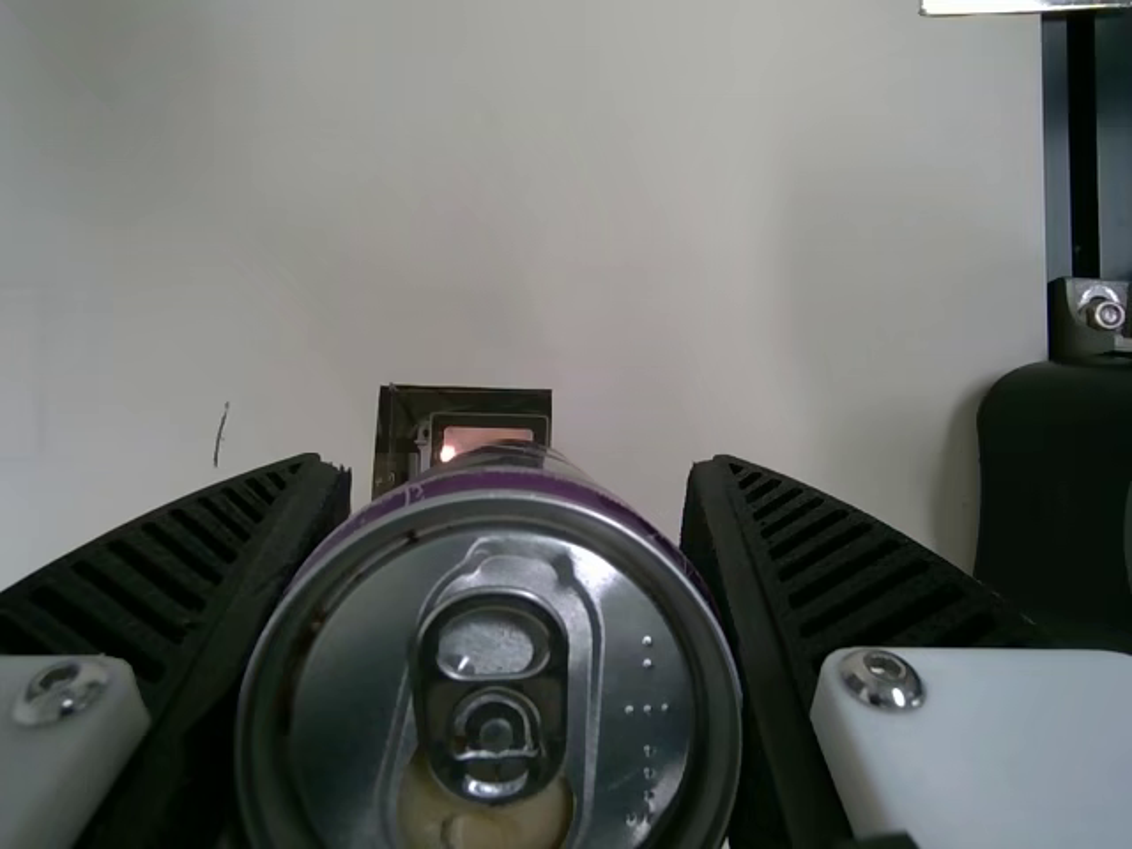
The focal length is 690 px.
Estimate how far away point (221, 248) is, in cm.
23.9
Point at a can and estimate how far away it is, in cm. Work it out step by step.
Position in the image: (492, 664)
Endpoints: (257, 646), (726, 646)
Size in the image = 726 - 257 = 469 px
Real size ≈ 5.5 cm
Depth = focal length · real size / size in the image = 690 · 5.5 / 469 = 8.1 cm
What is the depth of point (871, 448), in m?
0.23
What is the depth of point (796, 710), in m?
0.07
